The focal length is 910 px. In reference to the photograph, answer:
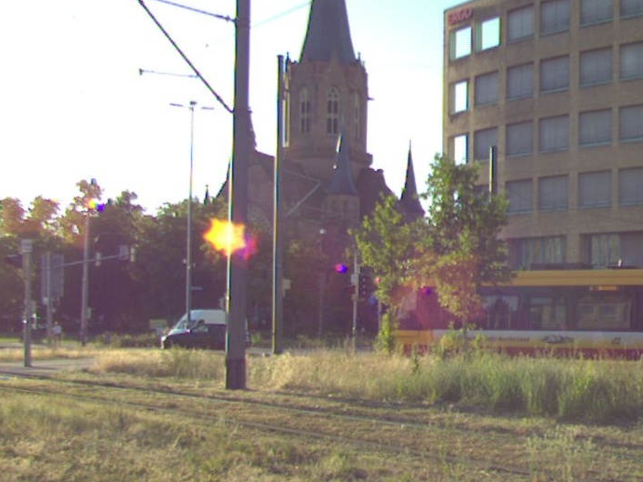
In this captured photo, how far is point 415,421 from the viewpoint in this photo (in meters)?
12.6

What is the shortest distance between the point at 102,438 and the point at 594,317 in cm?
2471

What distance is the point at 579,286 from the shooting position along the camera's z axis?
30.2m

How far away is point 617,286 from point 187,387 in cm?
1636

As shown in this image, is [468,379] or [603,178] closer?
[468,379]

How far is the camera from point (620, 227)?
49564 millimetres

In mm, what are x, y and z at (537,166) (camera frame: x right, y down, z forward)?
(13029, -4482, 54188)

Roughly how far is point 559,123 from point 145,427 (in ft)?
149

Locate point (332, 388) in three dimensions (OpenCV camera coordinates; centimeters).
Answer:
(25, 264, 1704)

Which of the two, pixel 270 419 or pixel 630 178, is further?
pixel 630 178

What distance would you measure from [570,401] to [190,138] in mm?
48691

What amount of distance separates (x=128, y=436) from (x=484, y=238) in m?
9.36

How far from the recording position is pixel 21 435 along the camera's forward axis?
11.0m

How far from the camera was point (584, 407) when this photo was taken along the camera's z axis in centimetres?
1206

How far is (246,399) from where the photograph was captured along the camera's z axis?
16296mm

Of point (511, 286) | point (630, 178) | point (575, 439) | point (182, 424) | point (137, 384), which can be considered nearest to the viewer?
point (575, 439)

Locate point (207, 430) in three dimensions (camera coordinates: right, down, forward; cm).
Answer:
(-135, 227, 1160)

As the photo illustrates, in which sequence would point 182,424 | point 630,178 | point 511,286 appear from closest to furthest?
point 182,424, point 511,286, point 630,178

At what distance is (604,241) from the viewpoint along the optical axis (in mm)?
51068

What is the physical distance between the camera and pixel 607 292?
29.7 metres

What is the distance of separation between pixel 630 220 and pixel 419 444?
4263cm

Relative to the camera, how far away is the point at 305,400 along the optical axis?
15772mm

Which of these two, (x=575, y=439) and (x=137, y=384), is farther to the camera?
(x=137, y=384)
